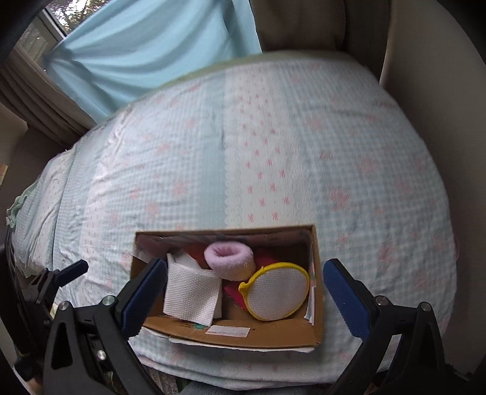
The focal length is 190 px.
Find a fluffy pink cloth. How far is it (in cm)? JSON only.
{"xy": [230, 259], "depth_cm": 25.5}
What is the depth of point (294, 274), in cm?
25.7
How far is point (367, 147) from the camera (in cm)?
34.5
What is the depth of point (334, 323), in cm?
25.4
